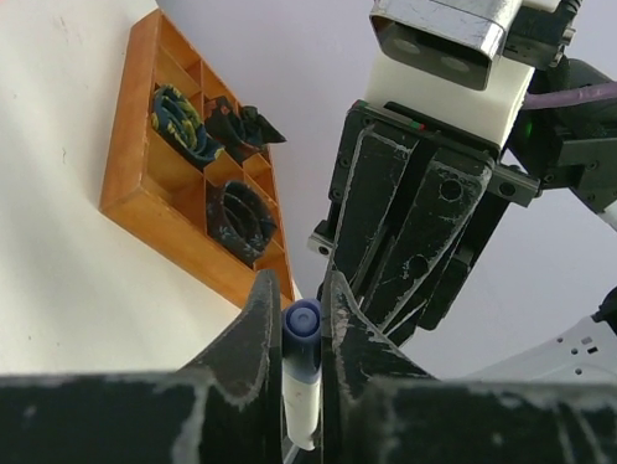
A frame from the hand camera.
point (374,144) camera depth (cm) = 18.0
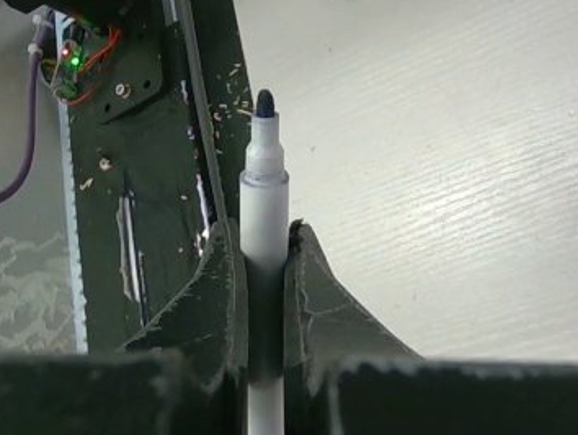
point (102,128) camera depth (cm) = 45.5
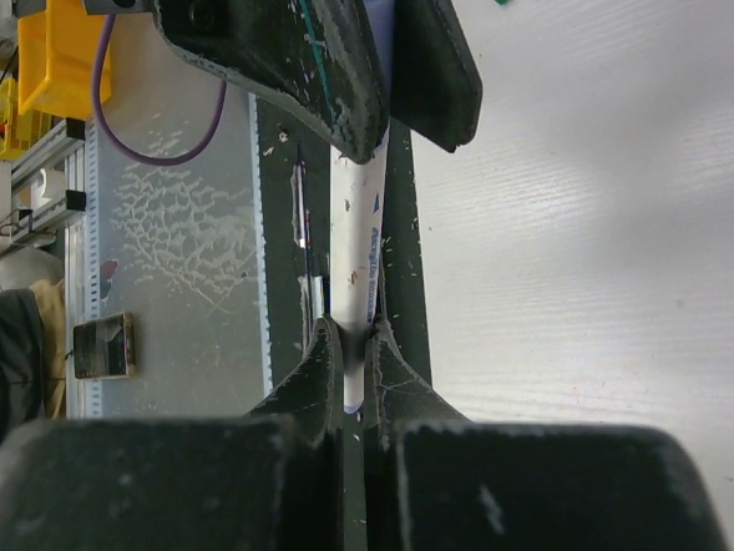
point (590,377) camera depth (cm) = 27.1
